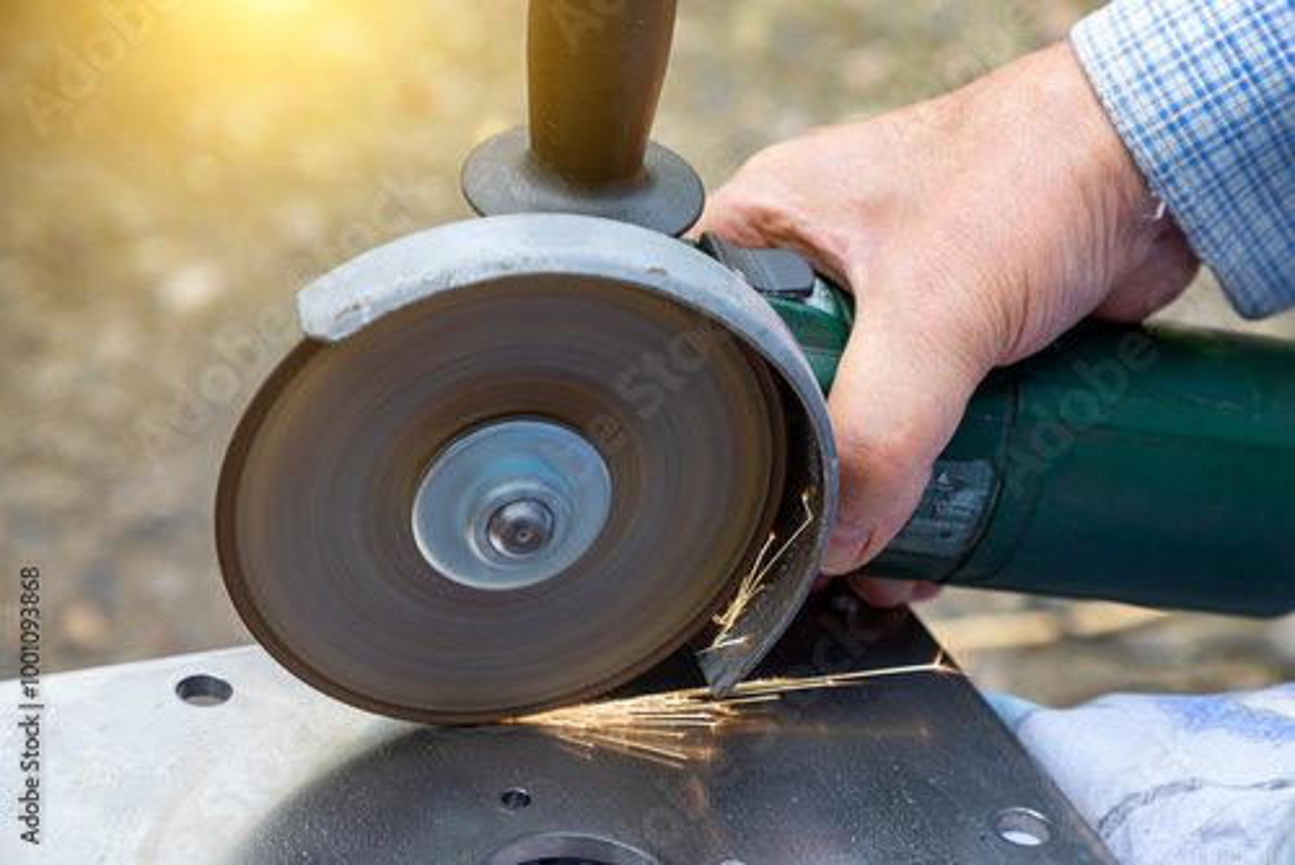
how far behind the disc center hub at <511, 503>, depth-wise, is the point at <1187, 483> (centimeters)?
Answer:
9
Depth to the point at <1190, 353>, please. In centimeters, please.
Answer:
54
Estimate the distance between the camera and the point at <1107, 273>. In centimeters, please.
Answer:
54
I want to know how far the point at <1187, 483> is from the disc center hub at <511, 503>. In centimeters, please.
Answer:
18
the depth at the point at <633, 374> (centimeters)?
Answer:
45
